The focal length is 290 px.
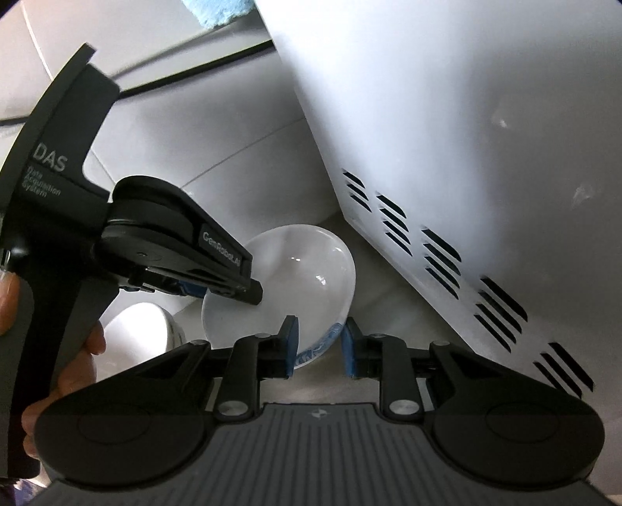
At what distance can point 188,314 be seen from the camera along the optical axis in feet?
0.91

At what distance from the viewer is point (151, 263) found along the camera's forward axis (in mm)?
132

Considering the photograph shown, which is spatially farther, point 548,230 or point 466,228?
point 466,228

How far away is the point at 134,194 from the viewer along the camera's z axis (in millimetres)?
111

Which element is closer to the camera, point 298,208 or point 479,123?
point 479,123

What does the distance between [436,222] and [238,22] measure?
20.4 cm

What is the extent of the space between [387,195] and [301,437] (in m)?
0.15

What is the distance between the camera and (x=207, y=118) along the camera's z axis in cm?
20.6

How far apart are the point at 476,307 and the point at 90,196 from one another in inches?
7.50

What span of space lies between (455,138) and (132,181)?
133 millimetres

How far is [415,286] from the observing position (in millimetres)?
205

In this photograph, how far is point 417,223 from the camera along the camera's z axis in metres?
0.15

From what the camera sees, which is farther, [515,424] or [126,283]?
[126,283]

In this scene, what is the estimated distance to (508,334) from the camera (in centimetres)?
11.2

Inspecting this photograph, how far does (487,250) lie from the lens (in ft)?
0.34

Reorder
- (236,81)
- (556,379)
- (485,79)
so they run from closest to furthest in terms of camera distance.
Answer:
1. (485,79)
2. (556,379)
3. (236,81)

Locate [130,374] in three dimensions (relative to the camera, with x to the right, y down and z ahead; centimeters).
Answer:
(-4.9, 3.2, 6.2)

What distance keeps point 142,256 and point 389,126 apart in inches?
5.22

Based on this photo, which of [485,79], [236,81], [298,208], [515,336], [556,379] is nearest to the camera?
[485,79]

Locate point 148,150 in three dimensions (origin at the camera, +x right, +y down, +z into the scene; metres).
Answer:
(-0.132, -0.083, 0.199)

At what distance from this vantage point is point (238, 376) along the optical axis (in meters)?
0.07

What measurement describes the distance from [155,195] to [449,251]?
0.471ft

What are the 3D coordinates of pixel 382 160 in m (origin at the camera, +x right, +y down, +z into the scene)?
(0.039, -0.052, 0.153)
